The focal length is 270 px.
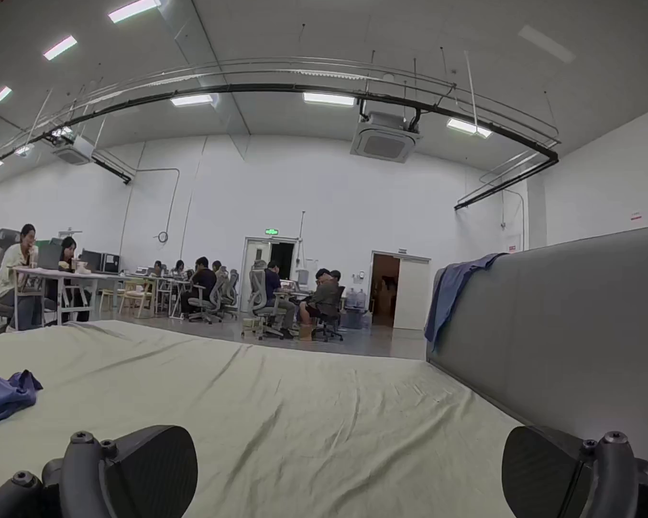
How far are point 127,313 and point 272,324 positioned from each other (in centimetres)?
309.7

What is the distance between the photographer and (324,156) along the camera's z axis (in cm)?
777.0

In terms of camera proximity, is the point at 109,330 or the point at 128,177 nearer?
the point at 109,330

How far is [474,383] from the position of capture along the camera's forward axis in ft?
2.613

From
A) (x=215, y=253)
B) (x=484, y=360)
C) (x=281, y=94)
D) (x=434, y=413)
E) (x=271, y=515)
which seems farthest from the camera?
(x=215, y=253)

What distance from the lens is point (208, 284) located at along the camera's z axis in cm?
479.2

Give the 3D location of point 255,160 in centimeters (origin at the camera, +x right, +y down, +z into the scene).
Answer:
(-206.2, -298.0, 775.5)

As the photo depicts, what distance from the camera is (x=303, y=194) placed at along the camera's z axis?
300.14 inches

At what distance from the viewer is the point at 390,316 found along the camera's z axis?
7.280 meters

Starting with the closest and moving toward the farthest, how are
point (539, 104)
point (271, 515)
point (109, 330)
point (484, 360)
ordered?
point (271, 515), point (484, 360), point (109, 330), point (539, 104)

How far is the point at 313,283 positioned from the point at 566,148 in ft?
26.000

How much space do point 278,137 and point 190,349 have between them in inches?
314.18

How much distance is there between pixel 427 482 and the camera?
331 mm

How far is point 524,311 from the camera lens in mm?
620

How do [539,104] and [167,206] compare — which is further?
[167,206]

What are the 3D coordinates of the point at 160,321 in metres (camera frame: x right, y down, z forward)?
(-2.973, 1.024, 4.292)

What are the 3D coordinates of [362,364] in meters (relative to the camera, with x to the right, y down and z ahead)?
(0.174, 0.482, 1.166)

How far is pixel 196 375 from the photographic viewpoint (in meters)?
0.774

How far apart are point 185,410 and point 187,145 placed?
9.320m

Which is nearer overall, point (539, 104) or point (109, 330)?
point (109, 330)

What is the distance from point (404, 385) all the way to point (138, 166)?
10.266 metres

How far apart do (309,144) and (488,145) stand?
5164 mm

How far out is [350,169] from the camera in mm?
7722
